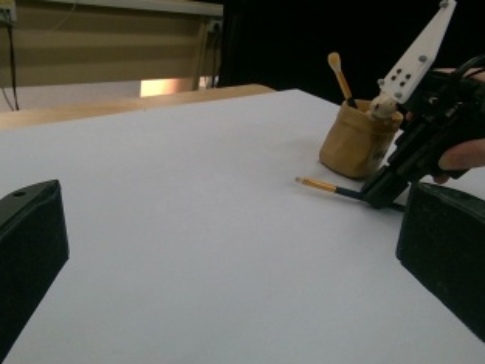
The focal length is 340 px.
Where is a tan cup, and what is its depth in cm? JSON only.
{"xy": [360, 137], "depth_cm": 38.4}
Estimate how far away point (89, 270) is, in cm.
22.6
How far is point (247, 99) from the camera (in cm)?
61.3
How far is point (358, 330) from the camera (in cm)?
22.0
